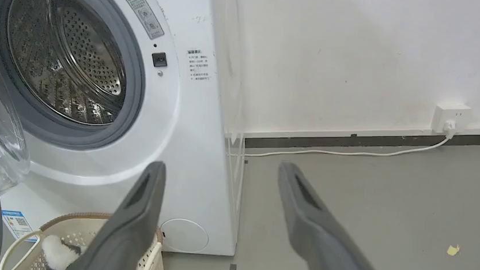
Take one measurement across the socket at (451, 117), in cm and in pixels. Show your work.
Real size: about 11.3 cm
Endpoints: (433, 117), (470, 118)
Size in the image = sqrt((470 - 433)^2 + (118 - 117)^2) = 37 px
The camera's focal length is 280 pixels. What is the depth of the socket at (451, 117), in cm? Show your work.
Depth = focal length * real size / size in the image = 280 * 11.3 / 37 = 85.5 cm
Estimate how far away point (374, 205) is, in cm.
78.8
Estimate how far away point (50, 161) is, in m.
0.613
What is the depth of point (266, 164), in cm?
101.8
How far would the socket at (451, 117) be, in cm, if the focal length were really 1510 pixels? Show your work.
Depth = focal length * real size / size in the image = 1510 * 11.3 / 37 = 461.2 cm
